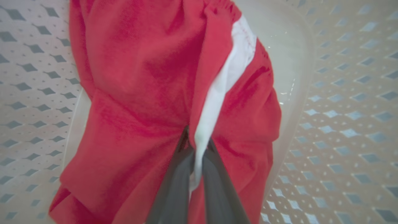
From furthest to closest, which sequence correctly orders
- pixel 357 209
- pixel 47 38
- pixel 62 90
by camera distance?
pixel 62 90 > pixel 47 38 > pixel 357 209

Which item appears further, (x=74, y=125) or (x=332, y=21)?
(x=74, y=125)

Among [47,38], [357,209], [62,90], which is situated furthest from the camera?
[62,90]

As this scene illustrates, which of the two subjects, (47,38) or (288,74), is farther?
(288,74)

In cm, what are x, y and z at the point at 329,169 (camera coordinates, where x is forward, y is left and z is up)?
(9.4, -8.3, -3.8)

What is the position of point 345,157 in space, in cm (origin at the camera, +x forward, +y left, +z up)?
(8.7, -8.8, -2.8)

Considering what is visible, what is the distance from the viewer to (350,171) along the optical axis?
3.26 inches

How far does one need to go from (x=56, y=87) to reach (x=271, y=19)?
191 mm

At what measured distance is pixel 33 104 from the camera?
104 mm

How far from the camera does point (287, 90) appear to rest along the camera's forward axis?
13.8 centimetres

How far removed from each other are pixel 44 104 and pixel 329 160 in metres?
0.21

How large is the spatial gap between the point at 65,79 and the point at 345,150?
0.21 meters

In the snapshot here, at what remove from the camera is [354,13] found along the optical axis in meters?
0.09

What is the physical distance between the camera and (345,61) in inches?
3.95

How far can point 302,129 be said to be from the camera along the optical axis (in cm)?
12.2

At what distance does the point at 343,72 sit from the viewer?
102mm

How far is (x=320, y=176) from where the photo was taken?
0.10 meters

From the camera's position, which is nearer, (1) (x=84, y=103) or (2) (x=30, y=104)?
(2) (x=30, y=104)

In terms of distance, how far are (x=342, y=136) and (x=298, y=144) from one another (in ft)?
0.11

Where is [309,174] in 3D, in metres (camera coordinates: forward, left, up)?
(0.104, -0.078, -0.045)

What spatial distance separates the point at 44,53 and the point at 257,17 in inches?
6.84

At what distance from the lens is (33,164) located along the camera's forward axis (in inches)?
4.37
